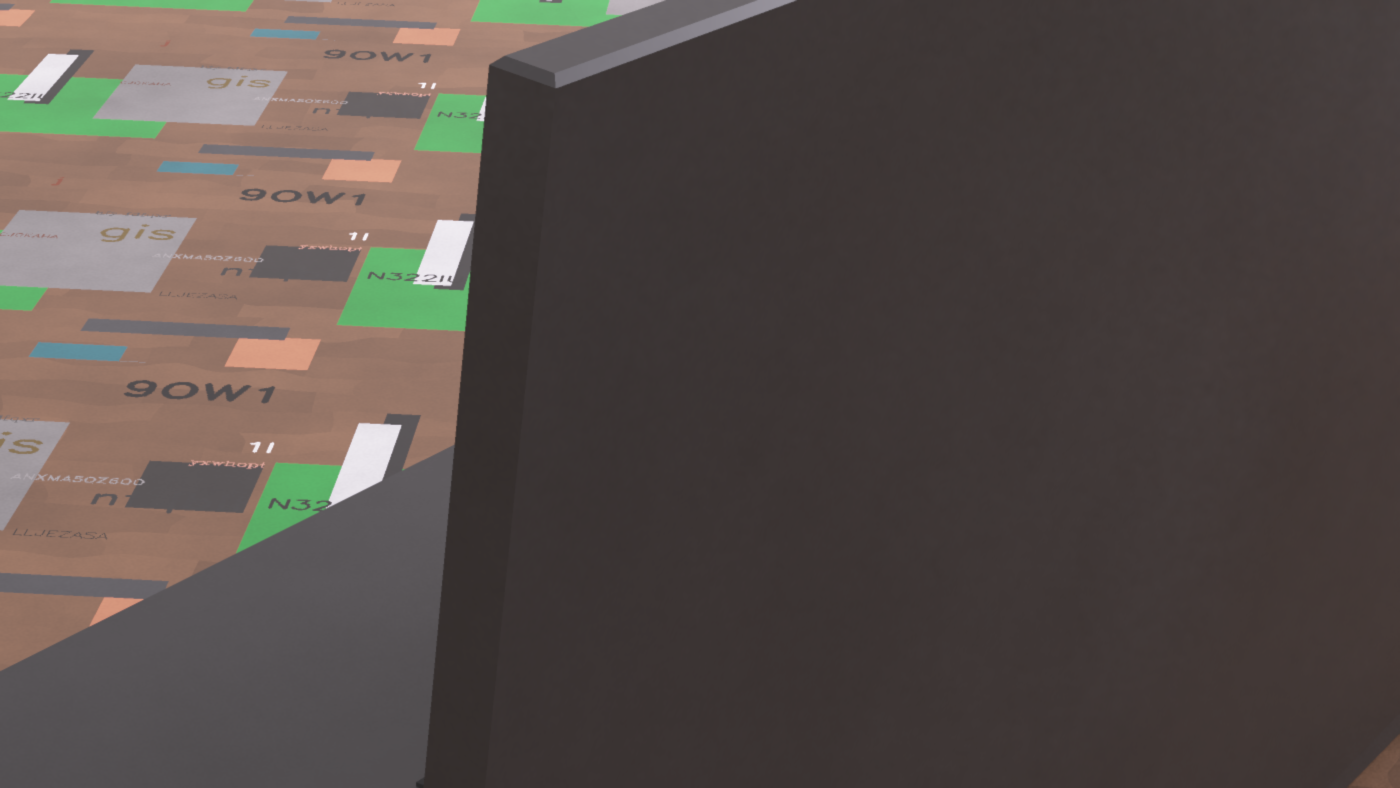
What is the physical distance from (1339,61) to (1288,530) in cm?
9.7

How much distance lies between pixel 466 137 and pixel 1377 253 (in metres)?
0.546

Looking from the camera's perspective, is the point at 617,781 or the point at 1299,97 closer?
the point at 617,781

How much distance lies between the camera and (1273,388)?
490 mm

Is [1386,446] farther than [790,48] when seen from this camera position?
Yes

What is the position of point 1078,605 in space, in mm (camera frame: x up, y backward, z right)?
(-32, -447, 57)

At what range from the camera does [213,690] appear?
0.620m

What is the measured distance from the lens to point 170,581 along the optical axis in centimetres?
69.4

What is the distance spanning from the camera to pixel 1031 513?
0.418 metres

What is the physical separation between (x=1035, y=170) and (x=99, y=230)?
585 mm

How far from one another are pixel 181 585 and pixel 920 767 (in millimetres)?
290

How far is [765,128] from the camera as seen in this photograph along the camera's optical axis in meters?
0.316

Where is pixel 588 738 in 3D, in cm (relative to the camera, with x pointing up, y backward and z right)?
(-3.8, -32.9, -1.2)

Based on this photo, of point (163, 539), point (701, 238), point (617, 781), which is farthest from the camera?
point (163, 539)

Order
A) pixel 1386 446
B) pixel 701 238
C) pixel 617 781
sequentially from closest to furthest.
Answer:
pixel 701 238 < pixel 617 781 < pixel 1386 446

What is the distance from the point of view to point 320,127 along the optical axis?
3.355 feet

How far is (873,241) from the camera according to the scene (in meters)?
0.347

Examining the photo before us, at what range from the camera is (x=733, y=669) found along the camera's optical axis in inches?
13.96

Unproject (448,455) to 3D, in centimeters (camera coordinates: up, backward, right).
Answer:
(-1.5, -73.7, -6.2)

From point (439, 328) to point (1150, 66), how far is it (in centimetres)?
47.1

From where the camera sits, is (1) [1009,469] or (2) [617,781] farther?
(1) [1009,469]

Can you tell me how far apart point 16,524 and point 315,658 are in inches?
4.79

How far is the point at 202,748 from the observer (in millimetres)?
598
